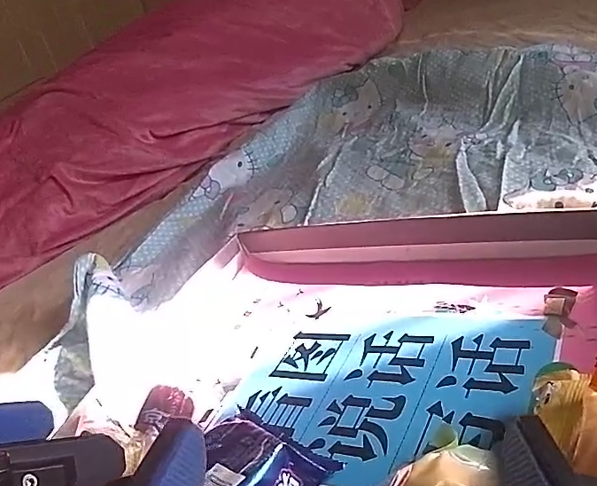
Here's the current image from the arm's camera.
between the spot at pixel x=513, y=140 and the spot at pixel x=396, y=128 which is further from camera
Reply in plain English.
The spot at pixel x=396, y=128, by depth.

Estimate how far from the lens the spot at pixel x=214, y=419 is. No need to be exact. Reply in plain English.
About 28 cm from the camera.

Can you estimate how far the spot at pixel x=230, y=11 is from the spot at pixel x=396, y=128? No need to be exact. Reply in plain English.
45 cm or so.

Answer this for the image: the spot at pixel x=254, y=26 closer to the camera than the spot at pixel x=580, y=377?
no

Report the depth value at the spot at pixel x=561, y=465. No need to be exact. Reply in plain English.
The depth is 9 cm.

distance camera the spot at pixel x=230, y=11
No need to be exact. Reply in plain English.
Roughly 85 cm.

What's the 3D distance the spot at pixel x=214, y=419 to the spot at pixel x=580, y=377? No need to be exact. Reply in plain English.
About 19 cm.

what is distance between the spot at pixel x=254, y=26 and the spot at pixel x=561, y=465
No need to be exact. Reply in plain English.
87 cm or so.

